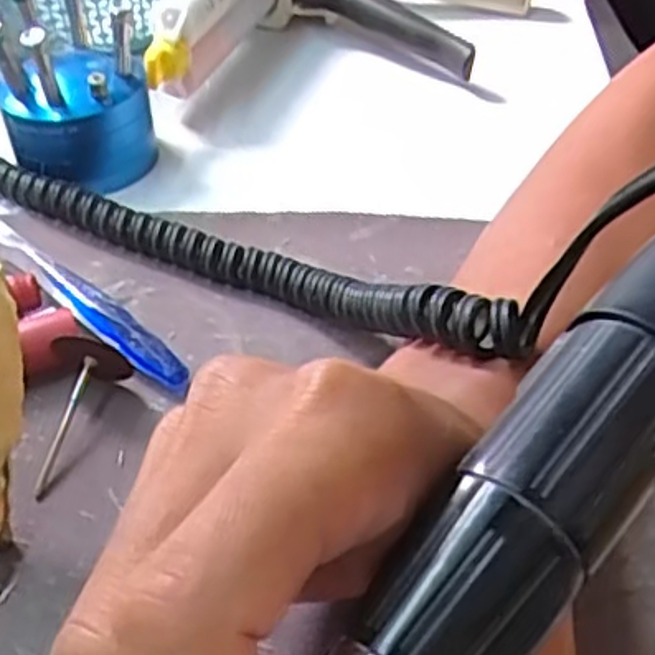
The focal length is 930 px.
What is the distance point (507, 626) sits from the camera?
139 mm

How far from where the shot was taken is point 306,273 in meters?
0.307

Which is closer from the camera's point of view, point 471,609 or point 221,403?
point 471,609

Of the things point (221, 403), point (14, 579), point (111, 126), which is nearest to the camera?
point (221, 403)

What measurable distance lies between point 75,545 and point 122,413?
48 millimetres

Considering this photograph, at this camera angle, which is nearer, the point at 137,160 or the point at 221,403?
the point at 221,403

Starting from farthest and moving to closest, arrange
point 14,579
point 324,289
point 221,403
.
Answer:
point 324,289
point 14,579
point 221,403

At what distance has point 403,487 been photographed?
14.8 centimetres

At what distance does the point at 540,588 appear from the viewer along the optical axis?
141 millimetres

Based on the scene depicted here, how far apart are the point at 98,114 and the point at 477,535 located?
264 mm

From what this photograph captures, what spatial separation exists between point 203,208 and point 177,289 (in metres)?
0.050

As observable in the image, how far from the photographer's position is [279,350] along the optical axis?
0.303 m

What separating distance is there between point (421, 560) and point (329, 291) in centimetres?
16.2

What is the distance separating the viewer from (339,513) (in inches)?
5.45

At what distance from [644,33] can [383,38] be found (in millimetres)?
1552

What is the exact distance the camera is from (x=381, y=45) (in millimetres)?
447

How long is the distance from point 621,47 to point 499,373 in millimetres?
1766

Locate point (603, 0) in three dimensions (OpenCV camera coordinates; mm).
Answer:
(500, -593, 1700)

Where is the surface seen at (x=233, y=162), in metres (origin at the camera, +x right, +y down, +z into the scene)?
(-0.040, -0.070, 0.393)

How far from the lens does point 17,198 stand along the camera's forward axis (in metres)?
0.359

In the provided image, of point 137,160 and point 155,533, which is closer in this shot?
point 155,533

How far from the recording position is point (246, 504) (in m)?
0.131

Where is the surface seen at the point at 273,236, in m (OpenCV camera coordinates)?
(-0.020, -0.034, 0.344)
